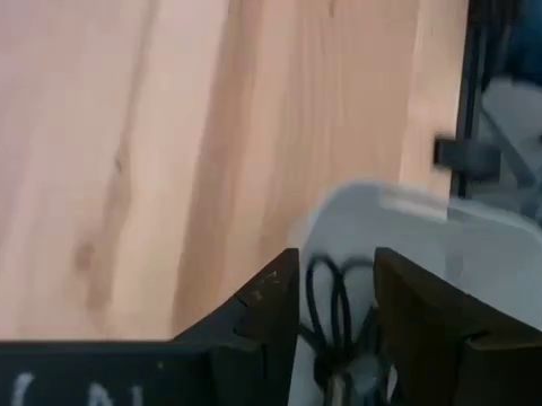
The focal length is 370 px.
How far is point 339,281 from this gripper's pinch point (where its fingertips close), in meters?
0.143

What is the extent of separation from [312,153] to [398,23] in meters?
0.130

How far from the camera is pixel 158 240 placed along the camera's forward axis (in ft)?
0.751

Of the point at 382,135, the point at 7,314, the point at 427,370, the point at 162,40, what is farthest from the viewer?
the point at 382,135

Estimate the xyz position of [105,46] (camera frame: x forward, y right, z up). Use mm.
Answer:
(231, -100, 95)

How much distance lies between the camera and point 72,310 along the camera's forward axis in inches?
8.51

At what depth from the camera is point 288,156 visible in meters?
0.251

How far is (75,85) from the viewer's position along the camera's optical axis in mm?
226

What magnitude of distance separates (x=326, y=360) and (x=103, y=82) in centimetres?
22.6

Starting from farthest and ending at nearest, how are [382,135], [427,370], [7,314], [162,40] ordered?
[382,135] → [162,40] → [7,314] → [427,370]

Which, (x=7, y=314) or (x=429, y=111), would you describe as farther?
(x=429, y=111)

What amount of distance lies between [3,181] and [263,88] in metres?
0.161

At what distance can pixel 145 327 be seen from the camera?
0.733 ft

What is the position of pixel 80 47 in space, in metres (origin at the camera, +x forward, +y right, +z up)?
(0.228, -0.113, 0.093)

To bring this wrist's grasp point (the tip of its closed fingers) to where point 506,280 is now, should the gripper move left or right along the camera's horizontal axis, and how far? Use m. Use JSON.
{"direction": "right", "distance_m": 0.120}

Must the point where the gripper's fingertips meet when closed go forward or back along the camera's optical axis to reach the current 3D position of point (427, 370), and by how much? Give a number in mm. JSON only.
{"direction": "back", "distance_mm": 40}

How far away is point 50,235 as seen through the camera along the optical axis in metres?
0.217

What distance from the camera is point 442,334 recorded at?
0.062 m

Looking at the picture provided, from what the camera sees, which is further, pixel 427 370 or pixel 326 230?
pixel 326 230

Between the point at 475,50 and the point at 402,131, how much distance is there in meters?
0.102

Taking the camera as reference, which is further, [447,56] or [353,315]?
[447,56]

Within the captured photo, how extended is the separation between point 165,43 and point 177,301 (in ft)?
0.533

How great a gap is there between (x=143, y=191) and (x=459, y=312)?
0.661ft

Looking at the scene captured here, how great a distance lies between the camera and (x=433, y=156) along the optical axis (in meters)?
0.276

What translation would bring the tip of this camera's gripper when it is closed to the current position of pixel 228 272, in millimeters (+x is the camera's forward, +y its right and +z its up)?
(128, -46, -24)

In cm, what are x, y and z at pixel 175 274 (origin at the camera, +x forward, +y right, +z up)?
(22.9, -5.8, -4.4)

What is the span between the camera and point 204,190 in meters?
0.237
